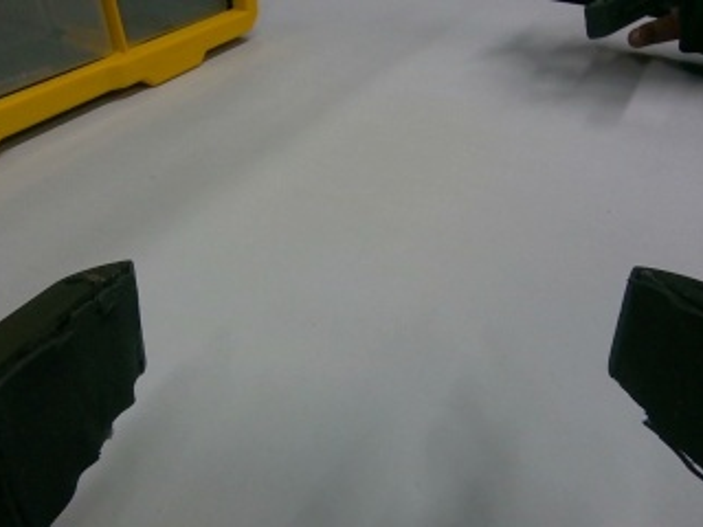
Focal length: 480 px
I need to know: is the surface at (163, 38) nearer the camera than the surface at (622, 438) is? No.
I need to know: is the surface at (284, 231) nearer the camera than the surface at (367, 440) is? No.
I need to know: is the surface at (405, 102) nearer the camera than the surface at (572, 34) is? Yes.
